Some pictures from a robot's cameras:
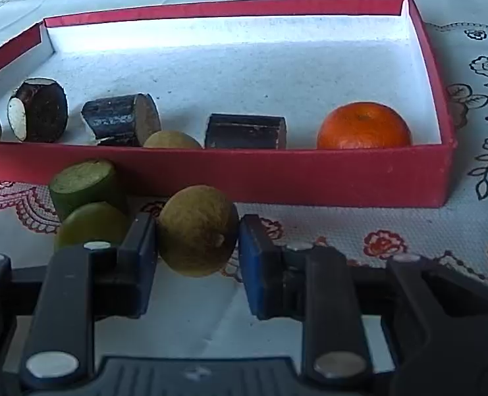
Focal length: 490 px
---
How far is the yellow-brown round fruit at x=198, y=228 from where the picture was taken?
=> 0.137 meters
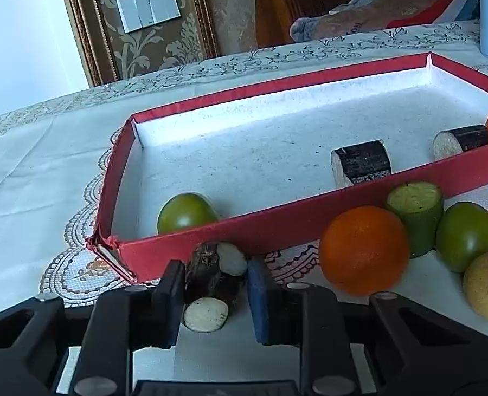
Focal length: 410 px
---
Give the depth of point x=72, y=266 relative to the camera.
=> 0.239 meters
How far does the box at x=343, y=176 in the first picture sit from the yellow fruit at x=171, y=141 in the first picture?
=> 0.083 meters
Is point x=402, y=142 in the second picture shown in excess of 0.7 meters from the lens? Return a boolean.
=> false
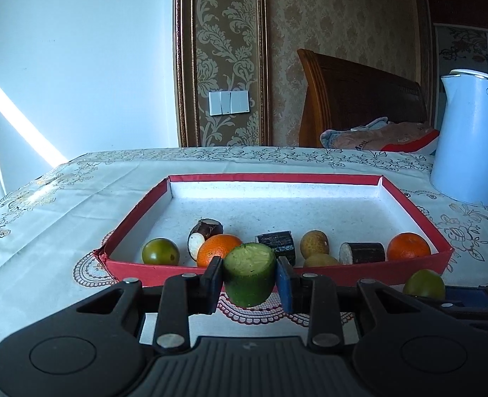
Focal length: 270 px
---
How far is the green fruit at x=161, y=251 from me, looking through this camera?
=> 0.223 meters
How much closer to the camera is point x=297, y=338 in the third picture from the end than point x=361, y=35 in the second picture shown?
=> 0.470 meters
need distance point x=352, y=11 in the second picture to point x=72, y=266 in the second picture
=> 1.261 meters
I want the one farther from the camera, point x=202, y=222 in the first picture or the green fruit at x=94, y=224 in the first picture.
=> the green fruit at x=94, y=224 in the first picture
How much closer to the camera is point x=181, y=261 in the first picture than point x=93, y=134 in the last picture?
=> 0.661 meters
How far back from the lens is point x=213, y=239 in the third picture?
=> 0.213 meters
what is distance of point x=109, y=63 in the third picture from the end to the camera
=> 0.378 meters
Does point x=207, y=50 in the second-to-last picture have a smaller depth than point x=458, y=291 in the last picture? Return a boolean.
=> false
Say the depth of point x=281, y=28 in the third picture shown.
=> 1.056 meters
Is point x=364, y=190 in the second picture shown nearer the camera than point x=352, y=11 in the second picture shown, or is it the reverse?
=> point x=364, y=190 in the second picture shown
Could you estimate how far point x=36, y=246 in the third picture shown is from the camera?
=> 0.265 meters
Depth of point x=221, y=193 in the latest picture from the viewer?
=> 0.376 meters
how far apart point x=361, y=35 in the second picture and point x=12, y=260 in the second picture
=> 0.624 meters
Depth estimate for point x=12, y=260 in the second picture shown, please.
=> 0.251 meters
